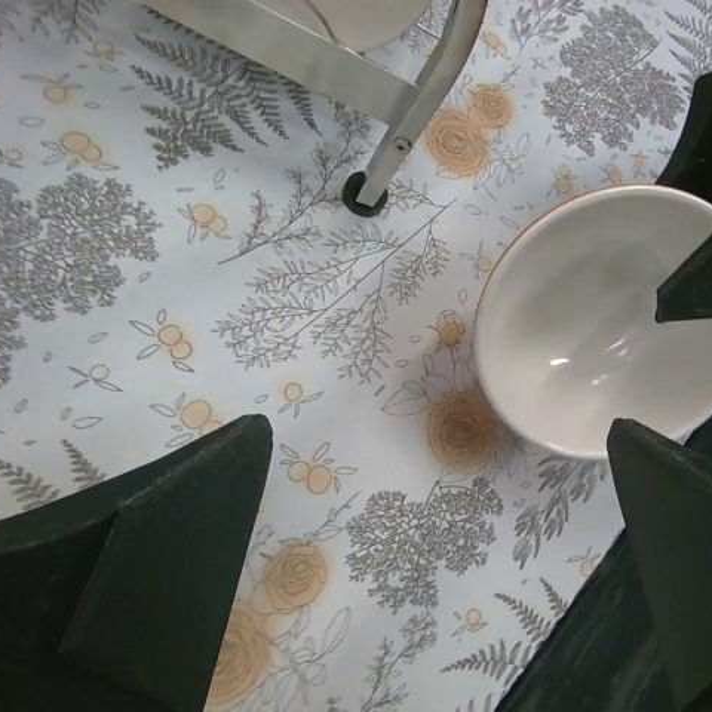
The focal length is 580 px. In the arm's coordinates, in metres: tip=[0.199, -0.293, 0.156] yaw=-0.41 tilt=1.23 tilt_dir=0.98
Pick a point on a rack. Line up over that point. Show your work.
Rack: pixel (258, 33)
Where the gripper would land: (309, 481)
Offset right in the image ≈ -0.052 m
Offset up in the image ≈ 0.169 m
Image right, in the arm's axes = (cos(yaw), sin(yaw)) = (cos(-0.41), sin(-0.41)) = (0.917, -0.399)
Image up, in the arm's axes = (-sin(yaw), cos(yaw)) = (0.399, 0.917)
Move = offset right × image right + offset up × image up = -0.052 × (0.917, -0.399) + 0.169 × (0.399, 0.917) = (0.020, 0.176) m
Target = tip + move = (0.199, -0.293) + (0.020, 0.176) = (0.219, -0.117) m
Length of the move = √(0.020² + 0.176²) = 0.177 m
Lined up already (within 0.02 m)? 0.177 ≥ 0.02, so no
